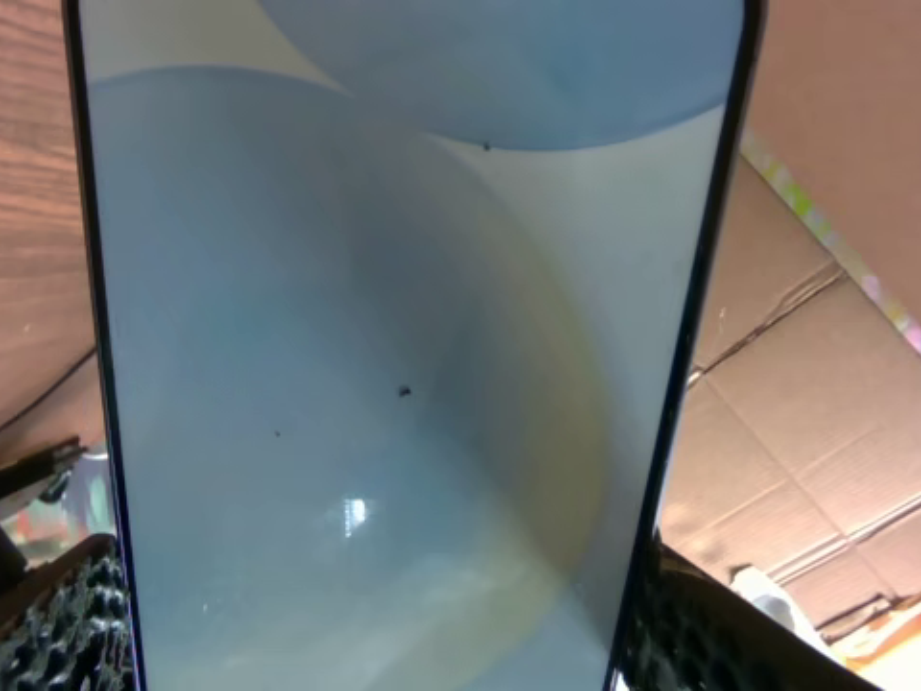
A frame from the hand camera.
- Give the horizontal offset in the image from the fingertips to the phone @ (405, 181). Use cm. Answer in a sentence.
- The lateral move that lines the hand up with the phone @ (405, 181) is 0.3 centimeters right.
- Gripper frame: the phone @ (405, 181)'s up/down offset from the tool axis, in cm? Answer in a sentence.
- In the gripper's frame, the phone @ (405, 181) sits relative to its pointing line, up or down, at 5.8 centimeters up.
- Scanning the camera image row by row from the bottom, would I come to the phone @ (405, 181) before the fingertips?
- No.
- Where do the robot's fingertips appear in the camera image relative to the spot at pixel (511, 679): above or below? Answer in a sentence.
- The robot's fingertips appear above the spot at pixel (511, 679) in the camera image.
